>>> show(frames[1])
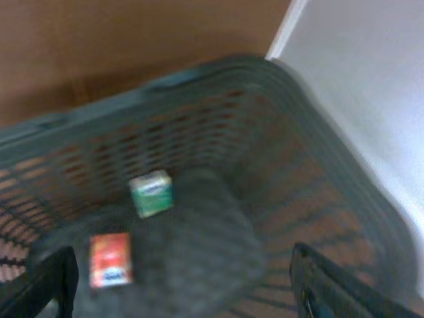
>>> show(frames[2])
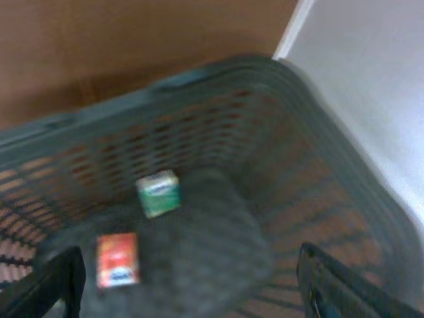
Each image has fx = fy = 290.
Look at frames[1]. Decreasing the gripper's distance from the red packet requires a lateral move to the left.
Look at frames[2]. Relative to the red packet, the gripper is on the right.
